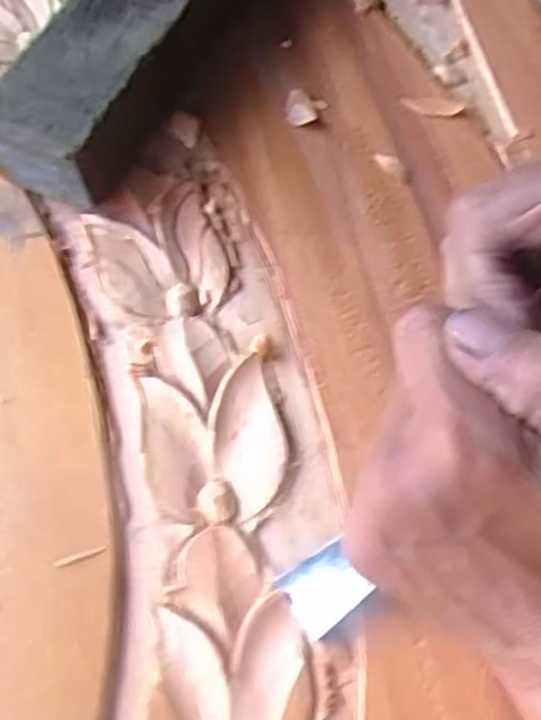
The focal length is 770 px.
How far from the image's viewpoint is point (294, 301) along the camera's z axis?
349 millimetres

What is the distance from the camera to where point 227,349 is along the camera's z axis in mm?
344

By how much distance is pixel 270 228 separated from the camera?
36.6cm

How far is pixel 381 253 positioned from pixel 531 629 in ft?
0.606

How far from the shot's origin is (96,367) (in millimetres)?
343

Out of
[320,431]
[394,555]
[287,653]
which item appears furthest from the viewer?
[320,431]

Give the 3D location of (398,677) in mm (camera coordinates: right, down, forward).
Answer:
(47, 116, 279)

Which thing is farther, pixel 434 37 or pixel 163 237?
pixel 434 37

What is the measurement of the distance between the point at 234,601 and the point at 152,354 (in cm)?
11.3

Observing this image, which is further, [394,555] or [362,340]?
[362,340]

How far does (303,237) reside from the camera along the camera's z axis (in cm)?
36.3

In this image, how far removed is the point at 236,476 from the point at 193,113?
0.193m

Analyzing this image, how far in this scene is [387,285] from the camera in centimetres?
35.0

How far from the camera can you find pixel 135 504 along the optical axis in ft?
1.034

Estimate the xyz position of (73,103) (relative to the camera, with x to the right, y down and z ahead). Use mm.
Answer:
(-88, -115, 353)

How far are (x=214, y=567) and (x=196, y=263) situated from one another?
14.0 cm

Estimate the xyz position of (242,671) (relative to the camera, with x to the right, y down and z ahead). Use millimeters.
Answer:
(-10, 114, 284)

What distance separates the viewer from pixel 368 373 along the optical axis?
330 mm

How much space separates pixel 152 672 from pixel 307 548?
0.072 meters

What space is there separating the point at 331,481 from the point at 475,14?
282 millimetres

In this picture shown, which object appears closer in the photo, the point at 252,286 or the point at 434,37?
the point at 252,286

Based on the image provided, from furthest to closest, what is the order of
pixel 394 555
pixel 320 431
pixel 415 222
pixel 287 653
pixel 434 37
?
pixel 434 37, pixel 415 222, pixel 320 431, pixel 287 653, pixel 394 555

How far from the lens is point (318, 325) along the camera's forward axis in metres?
0.342
